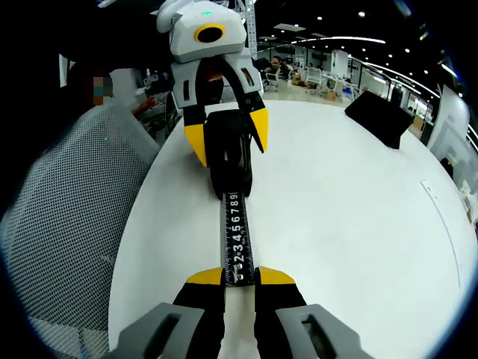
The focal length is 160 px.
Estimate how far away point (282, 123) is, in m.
0.326
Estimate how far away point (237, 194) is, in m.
0.175
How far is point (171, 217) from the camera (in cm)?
17.4
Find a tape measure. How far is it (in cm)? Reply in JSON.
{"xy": [237, 250], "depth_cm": 12.8}
